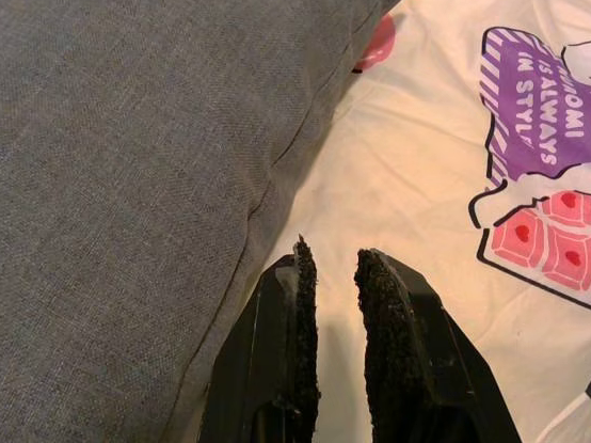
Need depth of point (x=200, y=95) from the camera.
I'd estimate 6.5 inches.
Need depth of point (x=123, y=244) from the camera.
I'd estimate 5.6 inches.
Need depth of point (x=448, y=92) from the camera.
I'd estimate 11.0 inches.
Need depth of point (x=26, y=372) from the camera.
I'd estimate 5.0 inches.
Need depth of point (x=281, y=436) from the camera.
I'd estimate 2.7 inches.
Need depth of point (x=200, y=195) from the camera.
I'd estimate 6.3 inches.
